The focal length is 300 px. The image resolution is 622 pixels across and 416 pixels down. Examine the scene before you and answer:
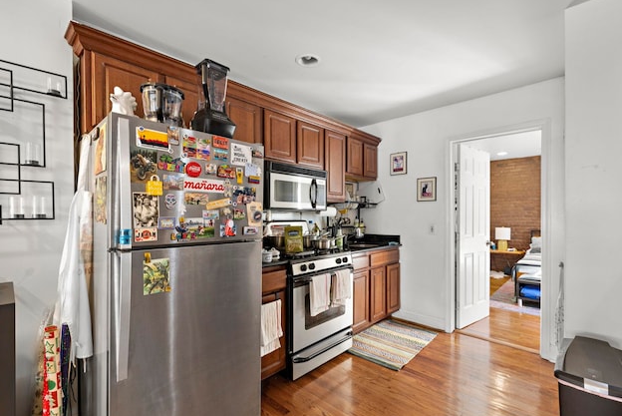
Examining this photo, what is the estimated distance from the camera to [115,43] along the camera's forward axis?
1775mm

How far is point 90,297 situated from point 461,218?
11.3ft

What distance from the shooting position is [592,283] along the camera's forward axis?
168cm

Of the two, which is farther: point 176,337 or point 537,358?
point 537,358

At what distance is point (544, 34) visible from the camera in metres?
2.07

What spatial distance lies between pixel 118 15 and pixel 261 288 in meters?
1.89

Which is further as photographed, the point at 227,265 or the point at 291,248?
the point at 291,248

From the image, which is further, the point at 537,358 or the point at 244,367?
the point at 537,358

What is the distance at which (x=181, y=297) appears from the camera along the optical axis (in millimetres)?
1531

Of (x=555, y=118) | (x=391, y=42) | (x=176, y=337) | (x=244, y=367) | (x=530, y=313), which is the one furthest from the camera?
(x=530, y=313)

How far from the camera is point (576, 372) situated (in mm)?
1328

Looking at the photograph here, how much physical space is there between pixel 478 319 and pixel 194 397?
3.46 metres

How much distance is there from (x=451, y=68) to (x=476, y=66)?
0.67ft

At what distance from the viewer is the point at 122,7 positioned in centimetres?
176

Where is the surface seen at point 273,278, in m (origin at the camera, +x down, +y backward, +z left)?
(0.54, -2.30, 0.28)

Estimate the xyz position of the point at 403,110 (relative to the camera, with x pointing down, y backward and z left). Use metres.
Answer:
(-1.14, -3.57, -1.08)

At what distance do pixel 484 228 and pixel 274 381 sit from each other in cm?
315

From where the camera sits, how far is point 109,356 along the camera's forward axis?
135cm

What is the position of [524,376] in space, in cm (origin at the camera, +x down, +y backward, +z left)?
(137, -248, -174)

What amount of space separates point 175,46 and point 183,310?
5.94ft

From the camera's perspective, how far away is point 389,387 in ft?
7.61

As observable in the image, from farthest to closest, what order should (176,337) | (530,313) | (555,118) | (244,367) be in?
(530,313)
(555,118)
(244,367)
(176,337)

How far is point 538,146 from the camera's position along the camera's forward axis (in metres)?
5.50
